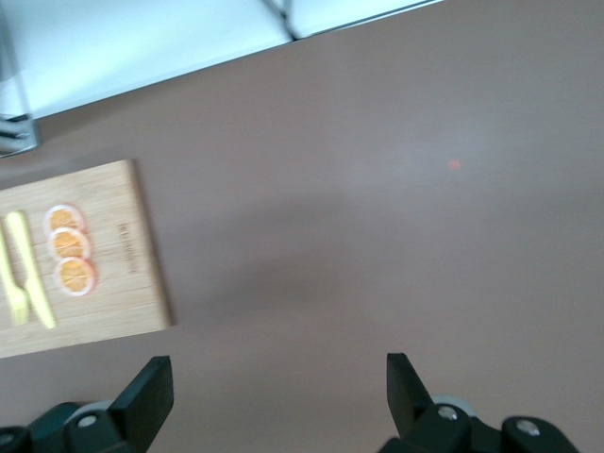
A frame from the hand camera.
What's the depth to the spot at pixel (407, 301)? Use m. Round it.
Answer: 0.47 m or so.
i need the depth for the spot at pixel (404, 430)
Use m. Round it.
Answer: Around 0.12 m.
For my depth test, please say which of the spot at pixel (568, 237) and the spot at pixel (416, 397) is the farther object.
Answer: I think the spot at pixel (568, 237).
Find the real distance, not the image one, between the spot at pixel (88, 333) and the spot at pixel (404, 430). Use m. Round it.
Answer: That's roughly 0.54 m.
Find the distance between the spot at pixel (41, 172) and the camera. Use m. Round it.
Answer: 0.53 m, roughly.
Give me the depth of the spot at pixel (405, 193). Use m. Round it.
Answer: 0.46 m.
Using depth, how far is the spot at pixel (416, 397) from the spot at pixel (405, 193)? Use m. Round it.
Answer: Roughly 0.37 m in a straight line.
